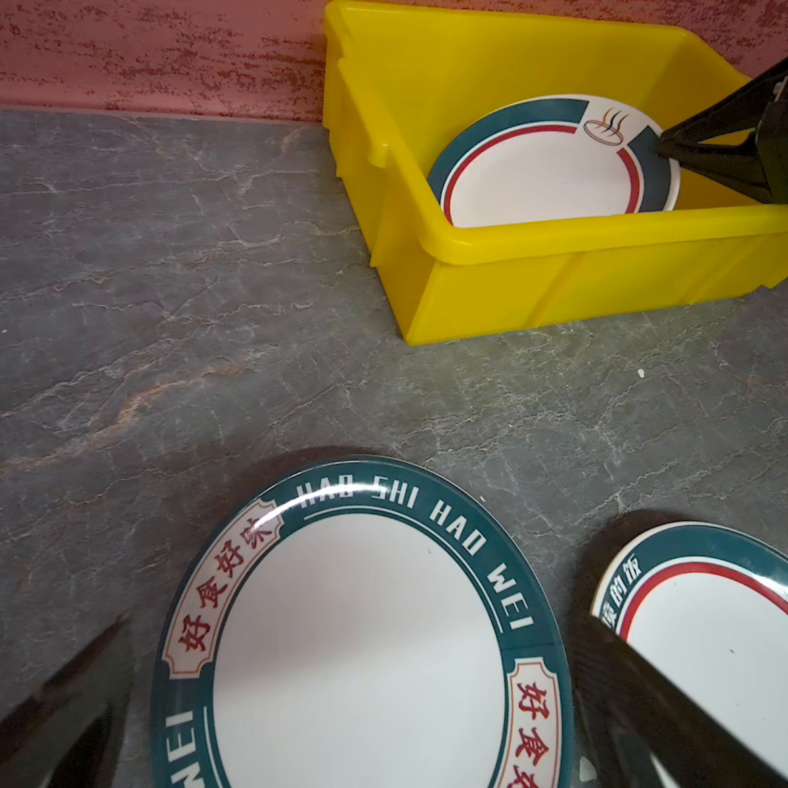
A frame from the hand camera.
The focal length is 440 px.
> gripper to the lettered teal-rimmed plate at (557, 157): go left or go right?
Confirmed: right.
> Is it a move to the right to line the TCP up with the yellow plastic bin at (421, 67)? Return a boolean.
True
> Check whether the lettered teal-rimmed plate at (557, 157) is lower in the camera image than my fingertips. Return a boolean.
False.
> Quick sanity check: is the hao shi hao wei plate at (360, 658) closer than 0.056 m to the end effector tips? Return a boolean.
False
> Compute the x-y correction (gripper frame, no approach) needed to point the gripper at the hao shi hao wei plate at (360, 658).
Aligning the claw with the hao shi hao wei plate at (360, 658) in the gripper frame takes 0.3 cm to the right and 10.8 cm down.
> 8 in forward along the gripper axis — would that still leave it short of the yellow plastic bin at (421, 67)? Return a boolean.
True
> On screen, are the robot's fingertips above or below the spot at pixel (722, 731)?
In the image, the robot's fingertips are above the spot at pixel (722, 731).
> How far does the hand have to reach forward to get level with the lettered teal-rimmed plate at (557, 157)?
31.8 cm more.
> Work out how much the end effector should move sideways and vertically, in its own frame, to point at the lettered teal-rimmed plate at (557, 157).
The gripper should go 15.7 cm to the right and 8.4 cm up.
